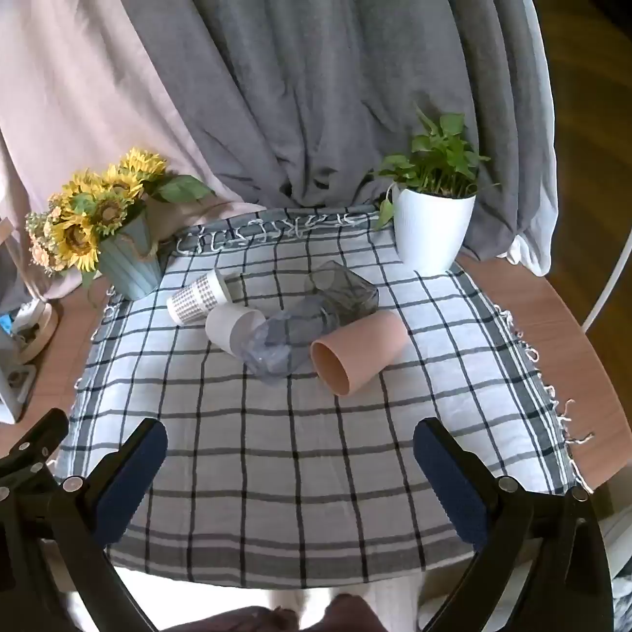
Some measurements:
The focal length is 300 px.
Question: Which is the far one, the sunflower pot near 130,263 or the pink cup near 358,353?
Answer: the sunflower pot

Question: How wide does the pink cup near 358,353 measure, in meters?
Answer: 0.064 m

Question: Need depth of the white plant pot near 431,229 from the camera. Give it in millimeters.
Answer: 399 mm

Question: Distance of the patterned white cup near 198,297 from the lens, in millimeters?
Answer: 433 mm

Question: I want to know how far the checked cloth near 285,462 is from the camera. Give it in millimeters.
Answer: 308 mm

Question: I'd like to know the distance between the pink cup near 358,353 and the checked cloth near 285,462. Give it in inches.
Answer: 5.6 in

